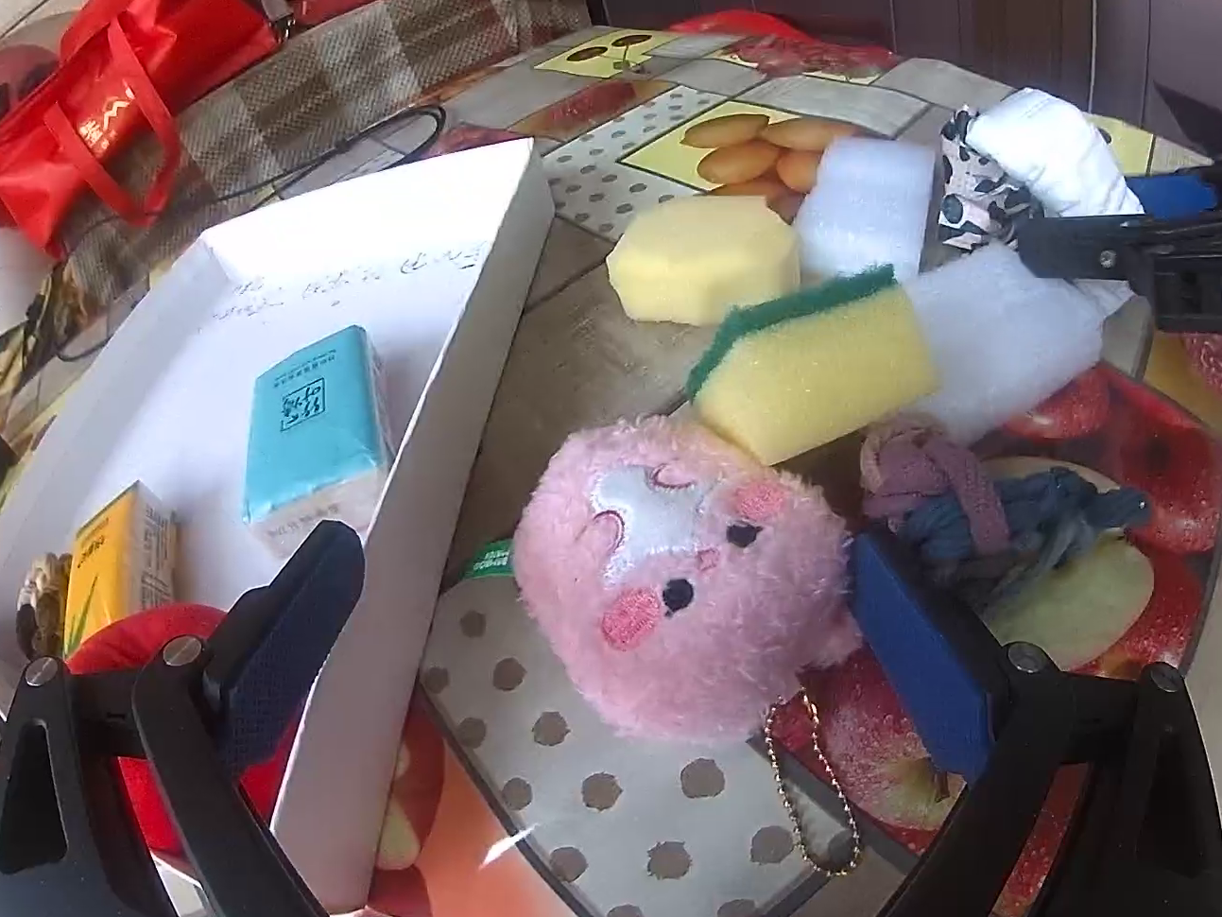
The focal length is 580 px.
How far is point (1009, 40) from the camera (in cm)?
33.8
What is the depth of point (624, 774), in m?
0.104
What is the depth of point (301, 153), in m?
0.579
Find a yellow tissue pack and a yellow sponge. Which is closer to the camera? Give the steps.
Yellow tissue pack: at (124, 551), depth ~ 14.3 cm
Yellow sponge: at (796, 372), depth ~ 10.2 cm
Comparison: 10.2 < 14.3
Closer: yellow sponge
